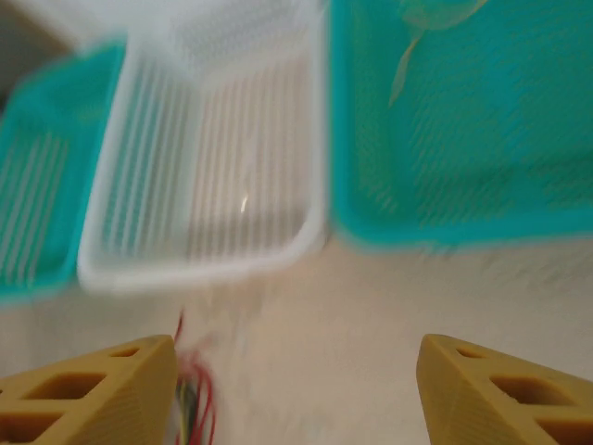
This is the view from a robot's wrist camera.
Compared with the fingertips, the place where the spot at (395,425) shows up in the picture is lower.
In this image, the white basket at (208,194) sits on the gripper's left.
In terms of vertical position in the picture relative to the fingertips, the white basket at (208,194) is further up.
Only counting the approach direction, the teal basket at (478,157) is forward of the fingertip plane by 247 mm.
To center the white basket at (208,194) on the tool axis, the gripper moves 111 mm to the left and 102 mm down.
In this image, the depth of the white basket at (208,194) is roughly 452 mm.
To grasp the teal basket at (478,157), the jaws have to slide right.
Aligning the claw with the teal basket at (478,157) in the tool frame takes 160 mm to the right and 23 mm down.
